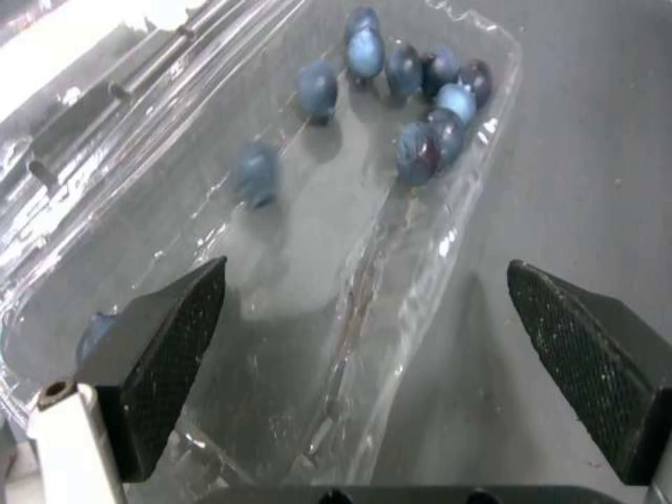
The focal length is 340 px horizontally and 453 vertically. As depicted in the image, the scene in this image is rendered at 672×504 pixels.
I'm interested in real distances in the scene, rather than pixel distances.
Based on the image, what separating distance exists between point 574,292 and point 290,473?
0.300 ft

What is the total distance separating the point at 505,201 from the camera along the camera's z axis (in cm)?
15.7

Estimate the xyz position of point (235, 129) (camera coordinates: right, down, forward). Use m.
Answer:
(-0.048, -0.045, 0.160)

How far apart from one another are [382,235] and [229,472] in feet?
0.283

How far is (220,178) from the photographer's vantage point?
0.148 m

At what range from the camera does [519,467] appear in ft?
0.365

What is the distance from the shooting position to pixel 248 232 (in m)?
0.139

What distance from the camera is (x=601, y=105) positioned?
0.636 feet

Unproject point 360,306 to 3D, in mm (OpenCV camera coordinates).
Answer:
(9, 14, 130)

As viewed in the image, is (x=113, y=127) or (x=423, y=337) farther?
(x=113, y=127)

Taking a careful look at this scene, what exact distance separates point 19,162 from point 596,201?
260 millimetres

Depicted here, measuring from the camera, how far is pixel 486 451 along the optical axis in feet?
0.369

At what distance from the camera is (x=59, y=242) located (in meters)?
0.130

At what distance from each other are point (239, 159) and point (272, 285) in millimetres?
46

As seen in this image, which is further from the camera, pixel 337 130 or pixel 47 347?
pixel 337 130

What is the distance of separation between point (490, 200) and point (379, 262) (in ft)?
0.200

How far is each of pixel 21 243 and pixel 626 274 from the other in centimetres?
24.6

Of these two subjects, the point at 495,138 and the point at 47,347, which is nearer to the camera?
the point at 47,347

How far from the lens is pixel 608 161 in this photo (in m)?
0.175

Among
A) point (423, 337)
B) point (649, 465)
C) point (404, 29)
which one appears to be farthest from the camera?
point (404, 29)

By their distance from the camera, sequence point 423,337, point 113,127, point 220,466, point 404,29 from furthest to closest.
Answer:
point 404,29 → point 113,127 → point 423,337 → point 220,466

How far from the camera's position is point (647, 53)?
220 mm

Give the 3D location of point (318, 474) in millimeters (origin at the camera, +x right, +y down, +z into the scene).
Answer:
(-6, 51, 106)
